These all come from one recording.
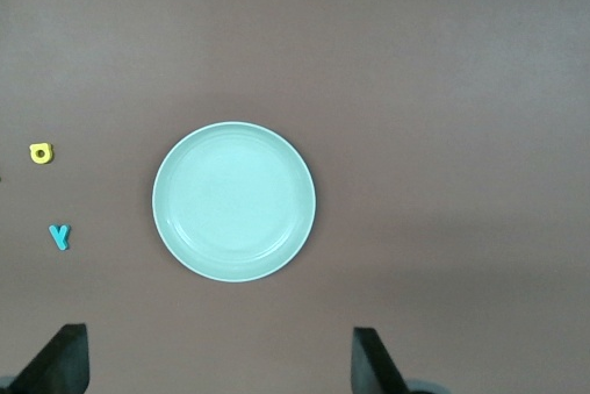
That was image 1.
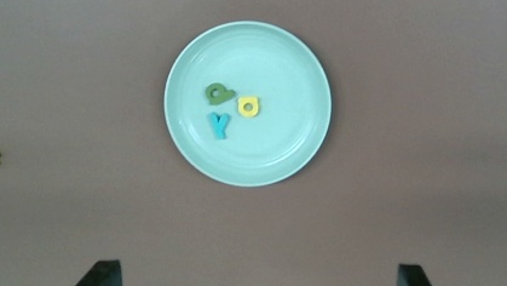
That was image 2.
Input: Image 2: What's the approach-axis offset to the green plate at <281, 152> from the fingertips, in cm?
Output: 41.9
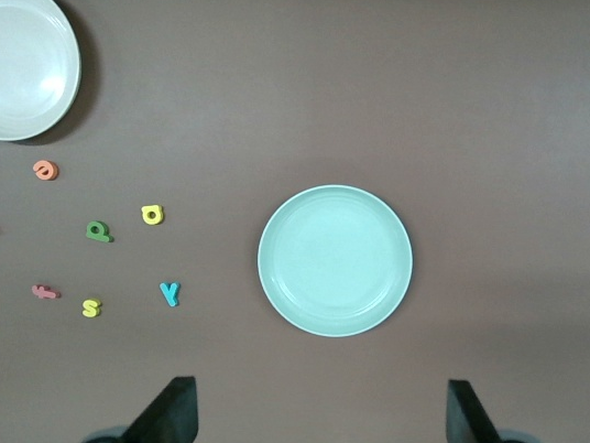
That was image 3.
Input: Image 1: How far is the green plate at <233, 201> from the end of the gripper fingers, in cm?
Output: 40.7
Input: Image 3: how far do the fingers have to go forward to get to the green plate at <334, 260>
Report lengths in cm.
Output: 40.6
